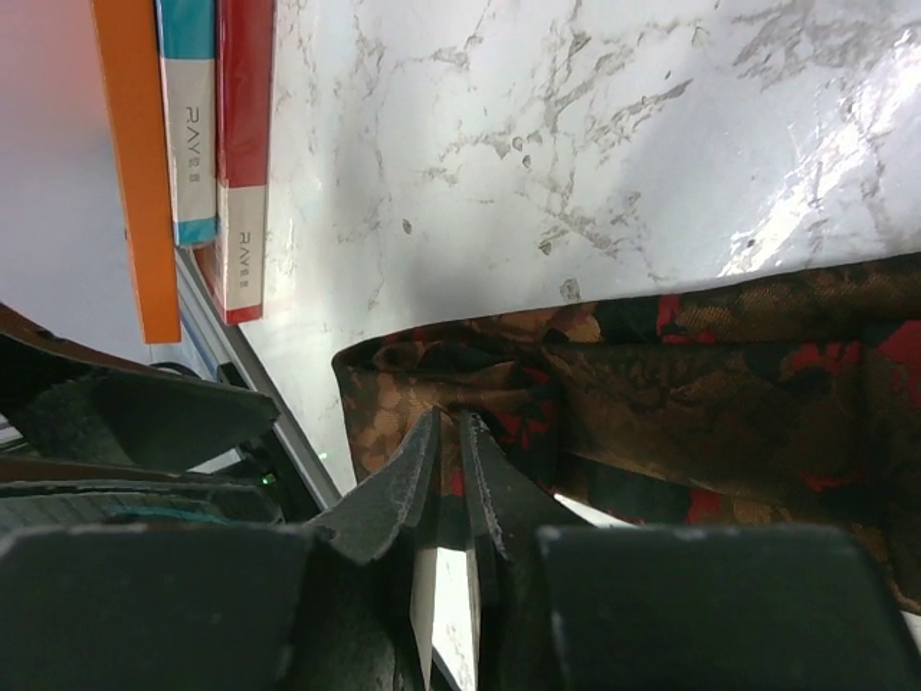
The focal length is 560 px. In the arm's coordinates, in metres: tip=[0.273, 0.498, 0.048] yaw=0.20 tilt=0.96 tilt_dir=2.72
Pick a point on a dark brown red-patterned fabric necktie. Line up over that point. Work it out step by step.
Dark brown red-patterned fabric necktie: at (756, 402)
Going straight down, the gripper lands at: (450, 425)
Offset right in the image ≈ 0.068 m
Offset up in the image ≈ 0.026 m
Image right, in the arm's axes = (cos(yaw), sin(yaw)) = (cos(0.20), sin(0.20)) = (0.980, 0.199)
Image up, in the arm's axes = (-sin(yaw), cos(yaw)) = (-0.199, 0.980)
Move = offset right * image right + offset up * image up = 0.068 * (0.980, 0.199) + 0.026 * (-0.199, 0.980) = (0.061, 0.039) m
Target = tip + move = (0.273, 0.498) + (0.061, 0.039) = (0.334, 0.537) m
Length of the move = sqrt(0.061^2 + 0.039^2) = 0.072 m
Lined up already (within 0.02 m)? 0.072 >= 0.02, so no
